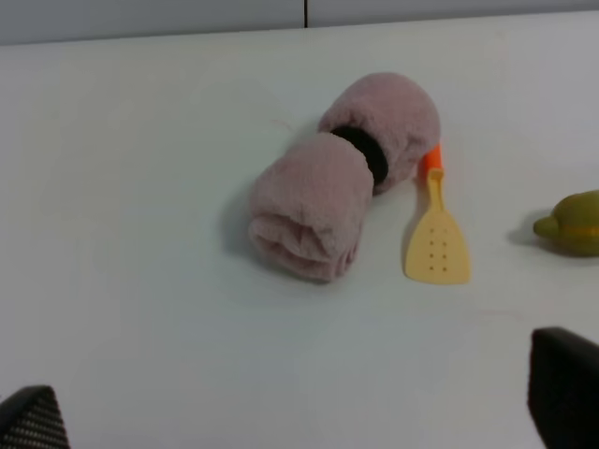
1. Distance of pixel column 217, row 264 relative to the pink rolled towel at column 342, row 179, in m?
0.120m
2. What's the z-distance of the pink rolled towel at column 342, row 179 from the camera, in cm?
39.9cm
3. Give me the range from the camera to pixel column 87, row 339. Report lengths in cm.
40.1cm
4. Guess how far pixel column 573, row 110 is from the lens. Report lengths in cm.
54.8cm
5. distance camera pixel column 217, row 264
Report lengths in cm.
44.1cm
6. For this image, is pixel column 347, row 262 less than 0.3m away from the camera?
nope
